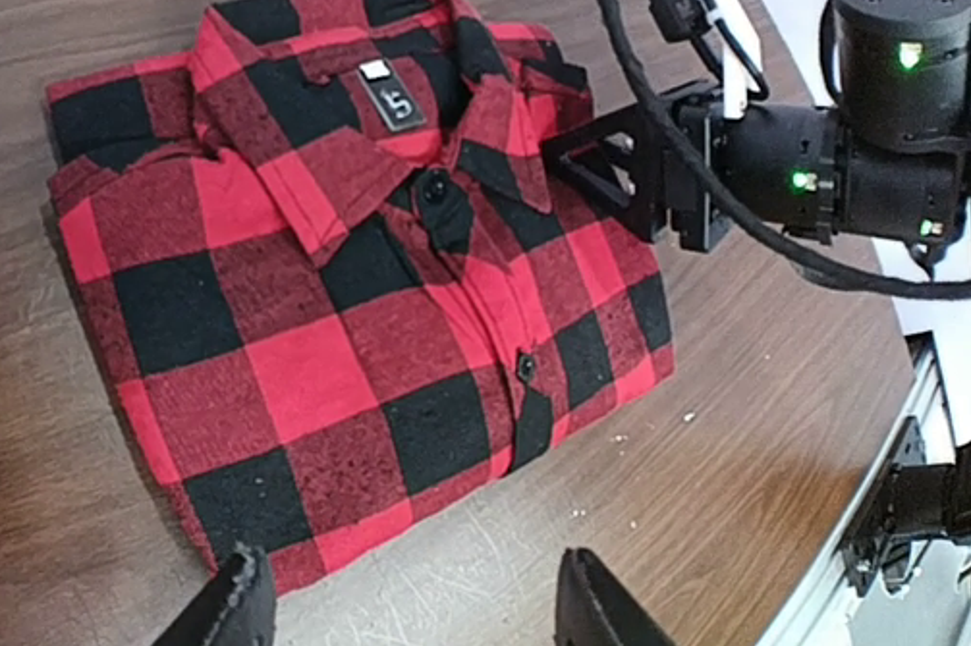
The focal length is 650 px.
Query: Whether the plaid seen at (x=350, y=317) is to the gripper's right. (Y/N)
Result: N
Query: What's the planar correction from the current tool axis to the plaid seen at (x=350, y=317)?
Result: The gripper should go 2.4 cm left and 3.6 cm down.
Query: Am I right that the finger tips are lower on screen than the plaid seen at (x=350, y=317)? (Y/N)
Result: Y.
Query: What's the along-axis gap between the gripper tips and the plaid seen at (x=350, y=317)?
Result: Close to 14.4 cm.
